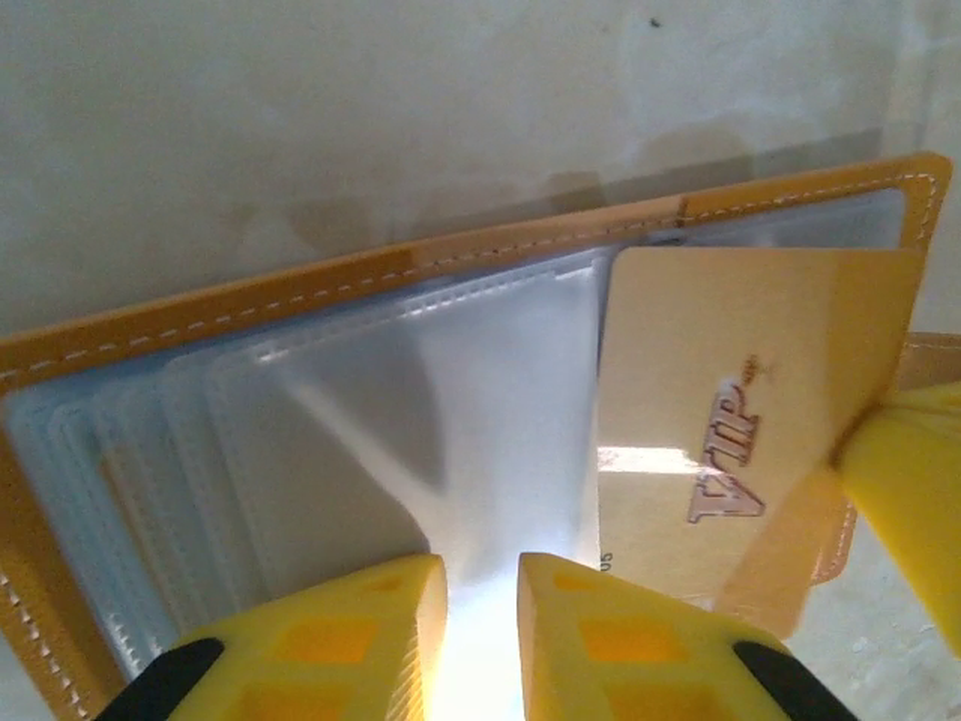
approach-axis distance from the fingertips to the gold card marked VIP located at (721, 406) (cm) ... 1.8
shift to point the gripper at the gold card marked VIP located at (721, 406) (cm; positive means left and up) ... (-4.2, 2.2)
